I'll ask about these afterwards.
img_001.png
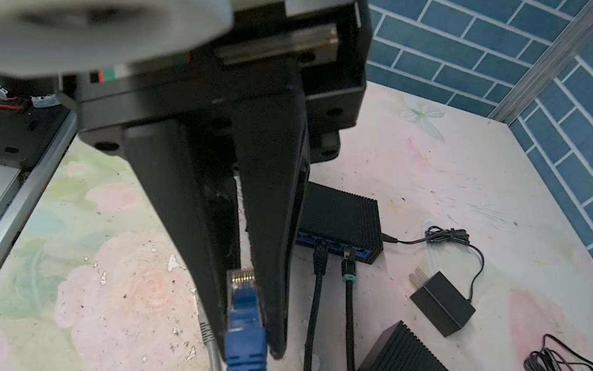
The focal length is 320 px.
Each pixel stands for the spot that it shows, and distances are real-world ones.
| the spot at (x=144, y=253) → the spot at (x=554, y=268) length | 0.521 m |
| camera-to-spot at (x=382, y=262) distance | 0.357 m |
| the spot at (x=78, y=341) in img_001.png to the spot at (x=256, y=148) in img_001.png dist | 0.218 m |
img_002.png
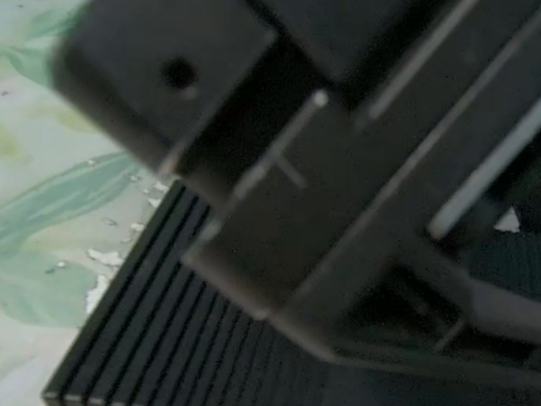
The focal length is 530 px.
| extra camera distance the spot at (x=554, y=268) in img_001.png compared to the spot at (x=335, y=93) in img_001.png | 0.342 m |
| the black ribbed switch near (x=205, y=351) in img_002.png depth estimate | 0.118 m |
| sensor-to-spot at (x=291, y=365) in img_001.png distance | 0.251 m |
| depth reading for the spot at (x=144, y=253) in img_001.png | 0.272 m |
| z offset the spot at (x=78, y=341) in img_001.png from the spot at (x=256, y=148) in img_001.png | 0.114 m |
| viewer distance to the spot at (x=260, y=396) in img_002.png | 0.109 m |
